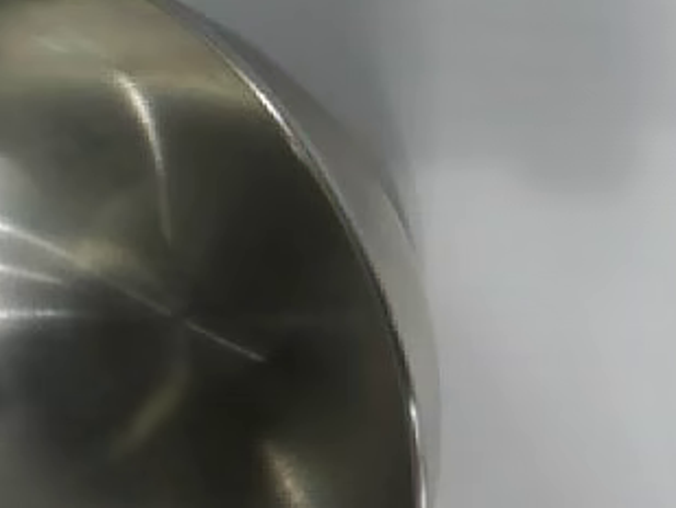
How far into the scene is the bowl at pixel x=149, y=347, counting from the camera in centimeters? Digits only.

32.1

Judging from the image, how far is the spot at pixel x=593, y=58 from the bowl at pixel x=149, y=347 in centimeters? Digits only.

14.6

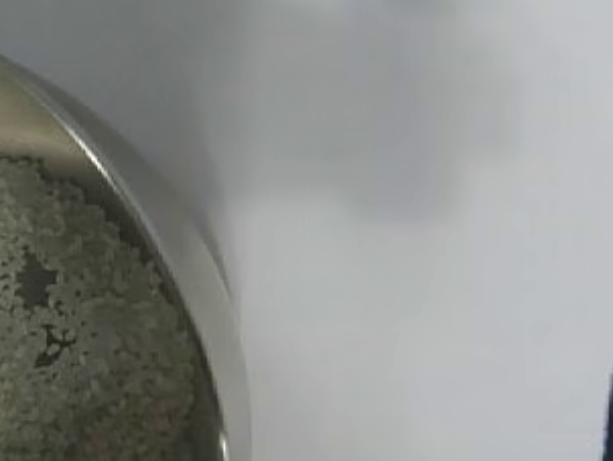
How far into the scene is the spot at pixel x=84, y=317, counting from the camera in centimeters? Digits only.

30.1

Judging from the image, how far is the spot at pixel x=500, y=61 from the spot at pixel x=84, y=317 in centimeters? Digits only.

13.8

